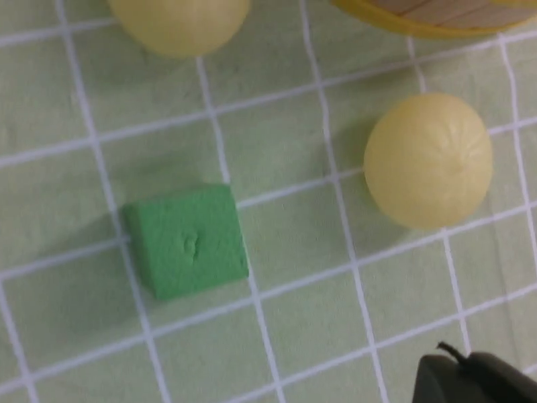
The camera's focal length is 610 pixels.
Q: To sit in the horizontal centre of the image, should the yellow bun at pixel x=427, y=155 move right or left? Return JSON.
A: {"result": "left"}
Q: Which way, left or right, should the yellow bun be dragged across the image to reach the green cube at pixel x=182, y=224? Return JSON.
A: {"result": "left"}
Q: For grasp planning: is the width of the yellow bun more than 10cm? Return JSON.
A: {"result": false}
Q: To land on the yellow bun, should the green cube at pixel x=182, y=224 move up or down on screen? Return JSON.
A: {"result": "up"}
